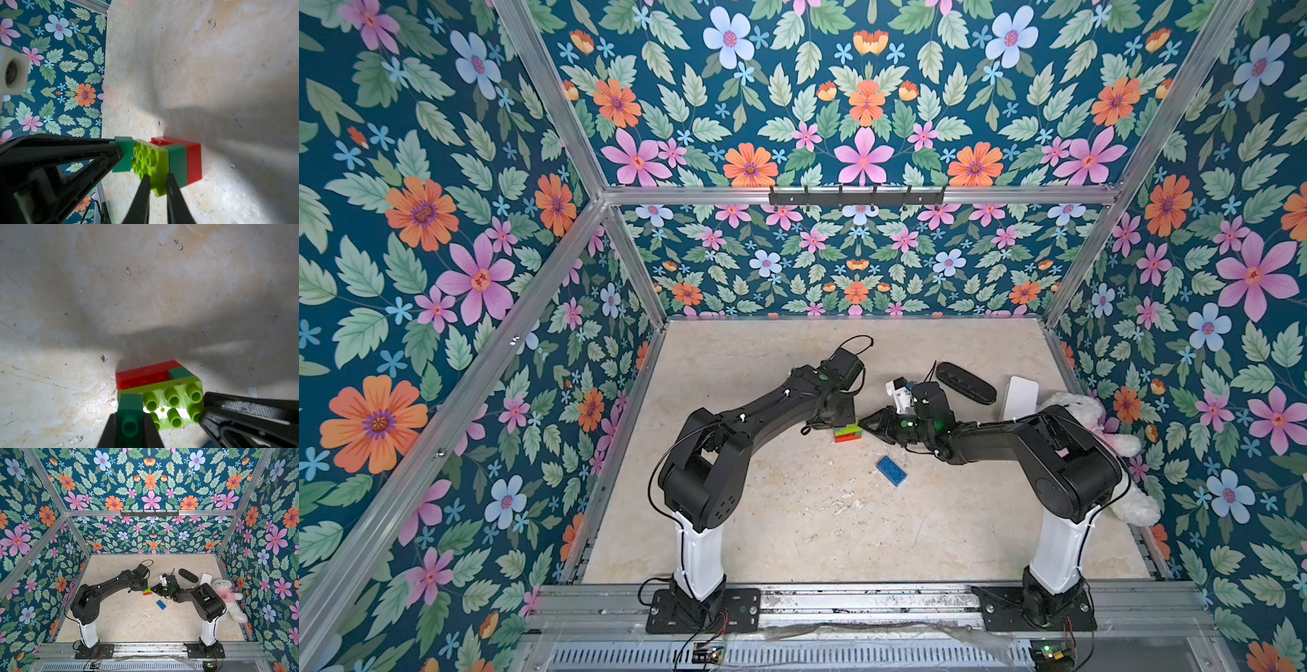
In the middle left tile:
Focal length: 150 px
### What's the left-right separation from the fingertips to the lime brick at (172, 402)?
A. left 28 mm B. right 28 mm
B.

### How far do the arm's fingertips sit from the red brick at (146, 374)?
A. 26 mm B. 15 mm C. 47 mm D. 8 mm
C.

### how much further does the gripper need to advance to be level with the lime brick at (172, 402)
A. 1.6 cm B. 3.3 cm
A.

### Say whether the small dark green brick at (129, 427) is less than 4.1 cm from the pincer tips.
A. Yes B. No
A.

